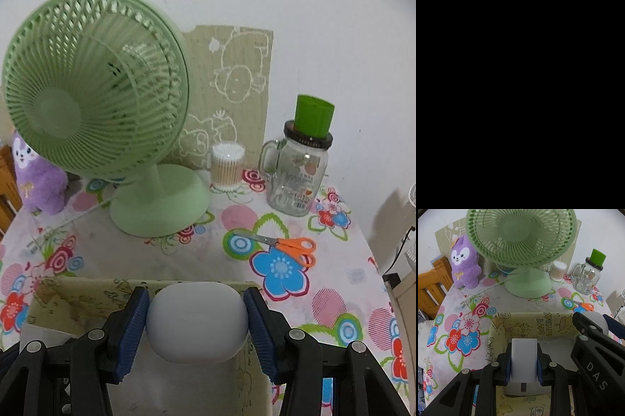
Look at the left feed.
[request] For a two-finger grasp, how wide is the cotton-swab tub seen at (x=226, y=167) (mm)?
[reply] 55
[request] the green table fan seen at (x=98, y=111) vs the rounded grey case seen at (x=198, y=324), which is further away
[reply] green table fan
